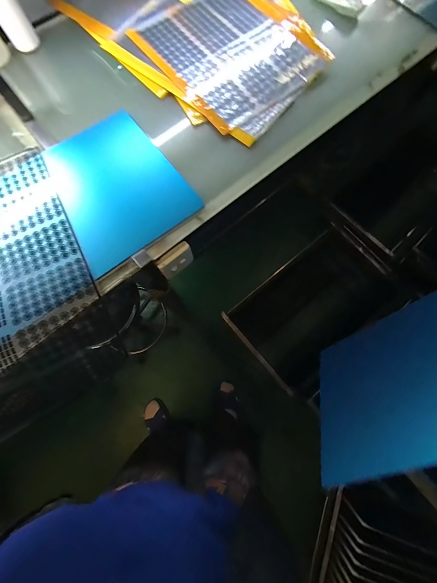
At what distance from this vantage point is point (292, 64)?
0.646m

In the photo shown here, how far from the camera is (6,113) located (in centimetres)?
66.4

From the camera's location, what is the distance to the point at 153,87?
637 mm

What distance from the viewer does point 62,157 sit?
23.45 inches

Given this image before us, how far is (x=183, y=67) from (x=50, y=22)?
43.7 cm

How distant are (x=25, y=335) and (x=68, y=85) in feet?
2.756

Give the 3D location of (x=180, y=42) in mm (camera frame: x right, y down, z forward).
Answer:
(-103, -675, 669)

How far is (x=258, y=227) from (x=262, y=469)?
3.859ft

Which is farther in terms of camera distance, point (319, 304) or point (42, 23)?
point (319, 304)

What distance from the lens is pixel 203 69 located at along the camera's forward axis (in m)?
0.642

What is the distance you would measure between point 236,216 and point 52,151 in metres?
0.472

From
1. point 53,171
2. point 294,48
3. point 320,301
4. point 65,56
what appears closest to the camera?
point 53,171

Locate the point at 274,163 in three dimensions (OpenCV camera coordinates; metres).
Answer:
(0.128, -0.293, 0.563)

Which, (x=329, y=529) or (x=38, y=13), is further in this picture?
(x=329, y=529)

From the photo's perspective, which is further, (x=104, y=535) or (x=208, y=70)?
(x=208, y=70)

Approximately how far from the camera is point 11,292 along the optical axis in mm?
499

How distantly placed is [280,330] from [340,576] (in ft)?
2.869

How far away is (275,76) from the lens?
63.7 cm

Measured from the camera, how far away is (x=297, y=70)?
646mm

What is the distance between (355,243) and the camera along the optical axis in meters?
1.131

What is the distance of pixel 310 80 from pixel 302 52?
8.4cm

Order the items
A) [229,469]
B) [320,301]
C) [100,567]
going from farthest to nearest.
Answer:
[320,301] → [229,469] → [100,567]

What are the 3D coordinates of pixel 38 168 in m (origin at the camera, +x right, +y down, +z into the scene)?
(-0.425, -0.290, 0.581)
